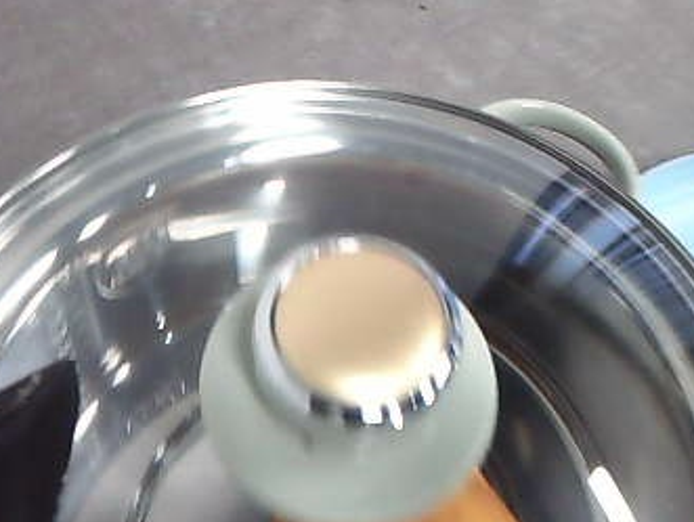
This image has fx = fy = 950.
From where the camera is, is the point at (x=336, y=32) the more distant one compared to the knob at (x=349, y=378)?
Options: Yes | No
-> Yes
